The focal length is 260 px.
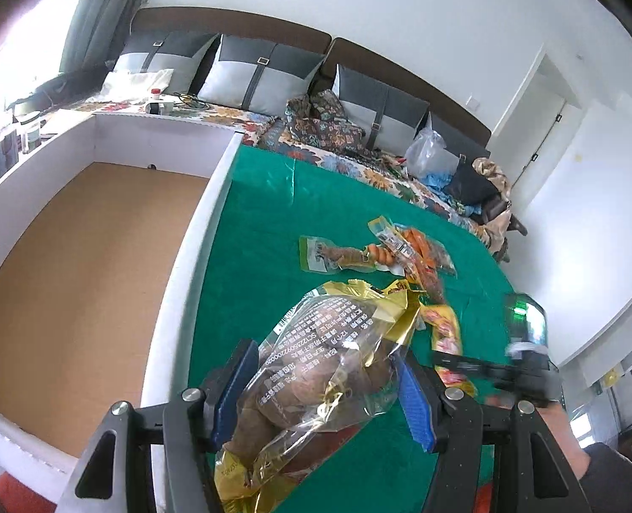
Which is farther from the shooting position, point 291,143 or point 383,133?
point 383,133

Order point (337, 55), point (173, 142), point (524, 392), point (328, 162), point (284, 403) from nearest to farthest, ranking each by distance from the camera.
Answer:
1. point (284, 403)
2. point (524, 392)
3. point (173, 142)
4. point (328, 162)
5. point (337, 55)

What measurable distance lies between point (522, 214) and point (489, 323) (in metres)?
2.465

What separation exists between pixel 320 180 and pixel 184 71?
114.6 centimetres

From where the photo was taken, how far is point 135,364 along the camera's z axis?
19.9cm

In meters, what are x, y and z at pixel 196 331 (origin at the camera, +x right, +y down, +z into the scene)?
(-0.126, 0.077, 0.247)

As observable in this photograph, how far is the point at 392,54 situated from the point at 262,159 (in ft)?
4.421

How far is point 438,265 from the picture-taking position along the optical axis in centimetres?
52.0

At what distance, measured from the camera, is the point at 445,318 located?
368mm

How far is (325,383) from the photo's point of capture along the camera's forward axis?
3.60 inches

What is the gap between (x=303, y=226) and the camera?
17.89 inches

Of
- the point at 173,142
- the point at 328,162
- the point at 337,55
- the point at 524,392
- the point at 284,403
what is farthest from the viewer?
the point at 337,55

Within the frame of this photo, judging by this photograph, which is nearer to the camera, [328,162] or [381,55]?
[328,162]

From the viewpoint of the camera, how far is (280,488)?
81 mm

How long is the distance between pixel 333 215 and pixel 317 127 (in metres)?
0.752

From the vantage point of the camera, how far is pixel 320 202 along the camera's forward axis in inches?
21.42

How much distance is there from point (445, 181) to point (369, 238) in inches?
48.11

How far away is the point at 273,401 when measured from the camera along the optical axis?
92 mm

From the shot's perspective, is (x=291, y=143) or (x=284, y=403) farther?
(x=291, y=143)

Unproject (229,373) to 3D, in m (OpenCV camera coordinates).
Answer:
(-0.031, 0.041, 0.082)

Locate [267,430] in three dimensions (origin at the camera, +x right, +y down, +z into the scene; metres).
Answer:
(-0.020, 0.071, 0.089)

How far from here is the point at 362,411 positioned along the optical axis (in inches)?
3.64

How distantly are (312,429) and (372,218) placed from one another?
53.5 cm
